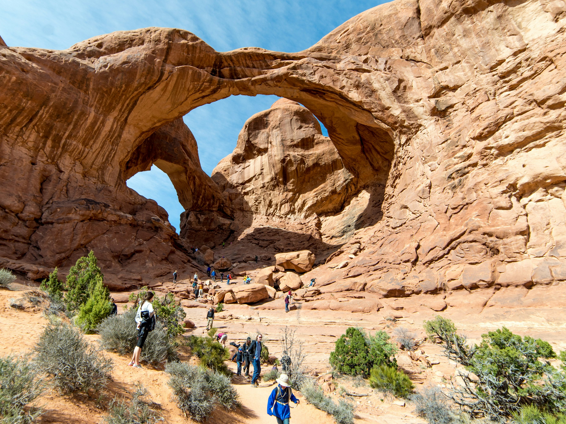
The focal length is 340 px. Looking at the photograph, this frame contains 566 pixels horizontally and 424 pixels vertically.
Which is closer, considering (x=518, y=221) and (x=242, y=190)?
(x=518, y=221)

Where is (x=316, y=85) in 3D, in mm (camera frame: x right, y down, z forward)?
(1883, -7395, 20239)

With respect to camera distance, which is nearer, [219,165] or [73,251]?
[73,251]

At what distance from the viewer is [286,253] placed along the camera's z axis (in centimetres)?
2273

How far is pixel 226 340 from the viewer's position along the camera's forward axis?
418 inches

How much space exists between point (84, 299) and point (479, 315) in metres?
12.6

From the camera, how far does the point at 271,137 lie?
105 ft

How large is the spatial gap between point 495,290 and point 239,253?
17.3 m

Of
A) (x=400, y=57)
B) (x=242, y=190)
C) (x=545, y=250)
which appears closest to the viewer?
(x=545, y=250)

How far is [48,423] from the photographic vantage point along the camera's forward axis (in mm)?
3437

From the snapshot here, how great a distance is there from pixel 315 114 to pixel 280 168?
23.7ft

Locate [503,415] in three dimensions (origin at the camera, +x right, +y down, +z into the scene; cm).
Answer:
(421, 394, 717)

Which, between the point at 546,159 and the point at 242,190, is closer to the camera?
the point at 546,159

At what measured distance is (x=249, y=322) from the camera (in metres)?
13.7

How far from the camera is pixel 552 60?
13.7 metres

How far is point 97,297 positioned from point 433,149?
51.7ft

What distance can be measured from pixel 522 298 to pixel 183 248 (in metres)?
17.7

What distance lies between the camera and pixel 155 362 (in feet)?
20.8

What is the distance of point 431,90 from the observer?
18.0 m

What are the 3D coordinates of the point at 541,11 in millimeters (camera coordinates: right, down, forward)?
(10179, -8011, 14707)

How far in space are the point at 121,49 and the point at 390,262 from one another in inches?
743

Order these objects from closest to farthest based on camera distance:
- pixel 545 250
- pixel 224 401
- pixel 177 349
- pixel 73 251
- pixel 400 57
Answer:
pixel 224 401
pixel 177 349
pixel 545 250
pixel 73 251
pixel 400 57

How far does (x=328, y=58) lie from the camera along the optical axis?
20529mm
